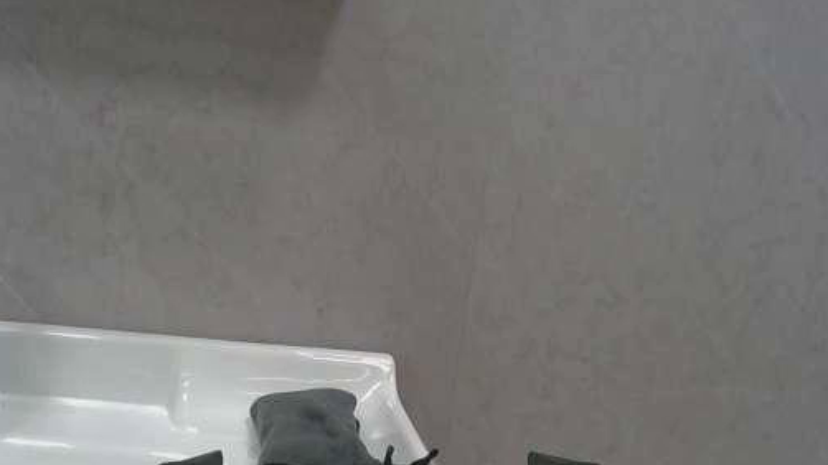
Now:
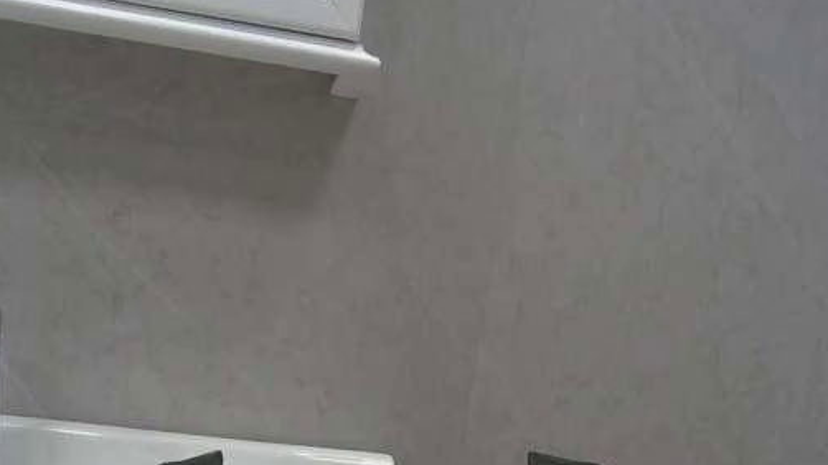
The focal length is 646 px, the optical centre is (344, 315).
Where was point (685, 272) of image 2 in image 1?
[687, 164]
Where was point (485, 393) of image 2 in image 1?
[485, 291]
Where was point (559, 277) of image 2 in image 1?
[560, 170]
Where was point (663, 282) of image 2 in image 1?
[665, 175]
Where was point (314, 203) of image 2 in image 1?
[307, 94]
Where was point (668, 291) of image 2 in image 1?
[670, 183]
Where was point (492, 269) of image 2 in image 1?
[491, 162]
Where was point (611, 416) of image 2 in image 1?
[611, 313]
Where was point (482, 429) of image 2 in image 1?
[482, 328]
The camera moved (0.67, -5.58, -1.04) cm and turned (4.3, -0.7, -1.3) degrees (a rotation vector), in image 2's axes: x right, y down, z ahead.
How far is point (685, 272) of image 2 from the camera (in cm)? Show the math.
Match in image 1: (687, 164)
Lens distortion: small
Corrected for the turn = (687, 164) rotated by (-4.3, 0.7, 1.3) degrees = (695, 221)
Parallax in y = 221 - 272 = -51 px
Pixels from centre = 221 - 315 = -94 px
Depth = (focal length * move down - pixels from centre * move ahead) / parallax = (646 * (-5.58) - (-94) * (-1.04)) / (-51) = (-3604.68 - 97.76) / (-51) = -3702.44 / (-51) = 72.6 cm
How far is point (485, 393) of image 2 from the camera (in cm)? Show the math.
Match in image 1: (485, 291)
Lens distortion: small
Corrected for the turn = (485, 291) rotated by (-4.3, 0.7, 1.3) degrees = (493, 343)
Parallax in y = 343 - 393 = -50 px
Pixels from centre = 343 - 315 = 28 px
Depth = (focal length * move down - pixels from centre * move ahead) / parallax = (646 * (-5.58) - 28 * (-1.04)) / (-50) = (-3604.68 - (-29.12)) / (-50) = -3575.56 / (-50) = 71.5 cm
